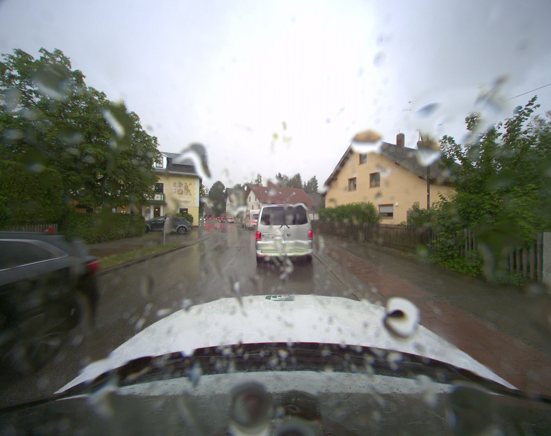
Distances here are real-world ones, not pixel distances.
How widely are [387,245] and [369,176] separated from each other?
1027 centimetres

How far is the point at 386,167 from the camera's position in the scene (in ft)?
53.1

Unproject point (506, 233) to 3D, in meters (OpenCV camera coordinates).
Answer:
(4.81, 0.36, 4.37)

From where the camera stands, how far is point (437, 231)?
6.16 m

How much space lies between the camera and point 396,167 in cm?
1540

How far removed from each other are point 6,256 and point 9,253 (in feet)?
0.18

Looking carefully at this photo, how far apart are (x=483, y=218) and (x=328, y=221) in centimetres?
1076

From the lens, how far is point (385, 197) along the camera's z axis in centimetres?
1626

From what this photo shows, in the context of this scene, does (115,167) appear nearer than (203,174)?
Yes

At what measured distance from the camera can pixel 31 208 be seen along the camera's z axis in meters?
7.73

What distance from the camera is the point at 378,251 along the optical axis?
832 cm

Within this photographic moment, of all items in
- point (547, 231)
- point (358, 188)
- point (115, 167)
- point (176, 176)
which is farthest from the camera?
point (176, 176)

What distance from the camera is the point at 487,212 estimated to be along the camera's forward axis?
5.13m

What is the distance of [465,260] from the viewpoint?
5144mm

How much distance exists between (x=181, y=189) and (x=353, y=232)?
22028 millimetres

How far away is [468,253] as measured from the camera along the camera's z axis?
506 centimetres

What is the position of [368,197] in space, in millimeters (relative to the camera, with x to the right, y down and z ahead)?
(7675, -1607, 17753)

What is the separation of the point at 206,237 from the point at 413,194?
16.2 metres

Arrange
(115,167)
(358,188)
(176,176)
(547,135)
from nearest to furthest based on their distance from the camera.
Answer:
(547,135)
(115,167)
(358,188)
(176,176)

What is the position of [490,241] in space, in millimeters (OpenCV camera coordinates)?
(4718, 538, 4596)

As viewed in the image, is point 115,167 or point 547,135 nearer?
point 547,135

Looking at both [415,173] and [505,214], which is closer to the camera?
[505,214]

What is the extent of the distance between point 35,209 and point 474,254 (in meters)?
14.4
